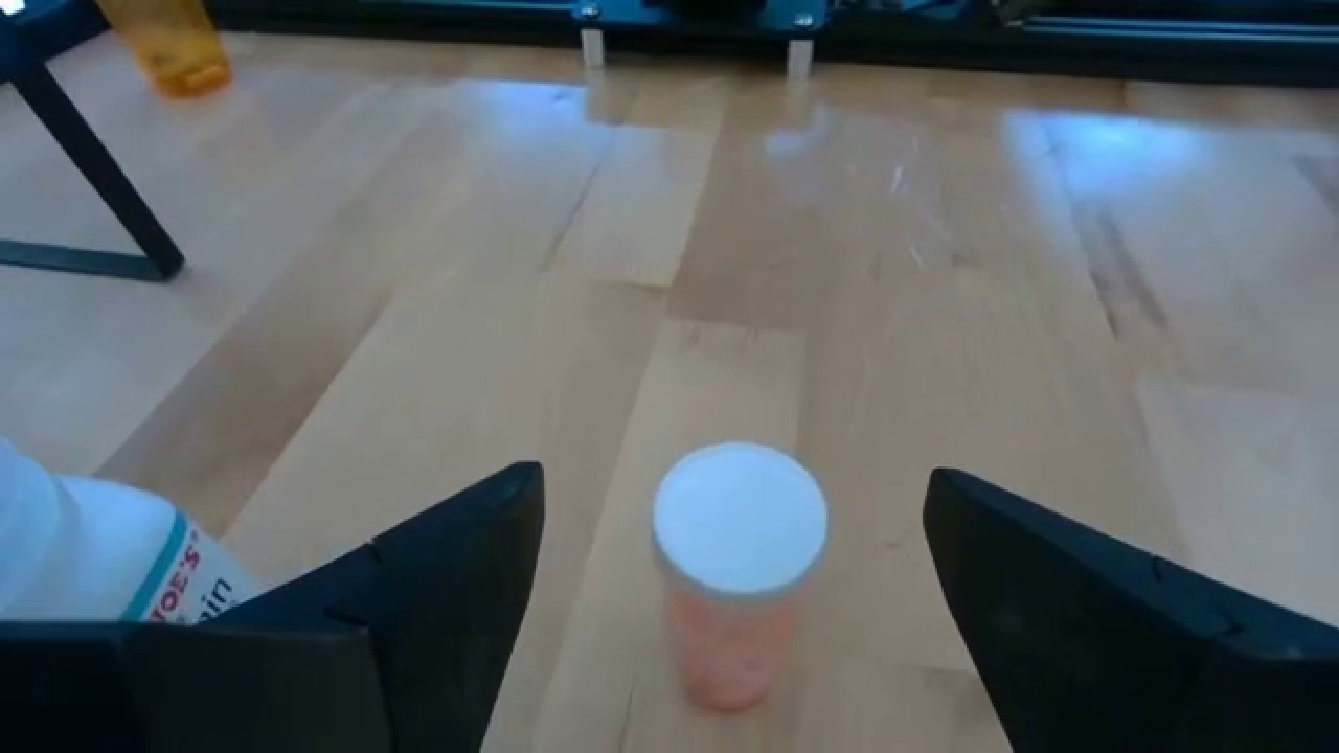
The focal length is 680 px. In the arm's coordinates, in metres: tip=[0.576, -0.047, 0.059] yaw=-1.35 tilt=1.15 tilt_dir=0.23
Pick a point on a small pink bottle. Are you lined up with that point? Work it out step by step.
Small pink bottle: at (731, 569)
Where the gripper would land if lowered vertically: (738, 500)
Error right in the picture ≈ -0.002 m
Error up in the picture ≈ -0.014 m
Picture right, in the arm's axes = (cos(yaw), sin(yaw)) = (cos(-1.35), sin(-1.35)) = (0.219, -0.976)
Picture up, in the arm's axes = (-sin(yaw), cos(yaw)) = (0.976, 0.219)
Move = error right · picture right + error up · picture up = -0.002 · (0.219, -0.976) + (-0.014) · (0.976, 0.219) = (-0.014, -0.001) m
Goal = tip + move = (0.576, -0.047) + (-0.014, -0.001) = (0.562, -0.048) m
Distance to move = √((-0.014)² + (-0.001)²) = 0.014 m
Lined up (within 0.02 m)? 0.014 < 0.02, so yes
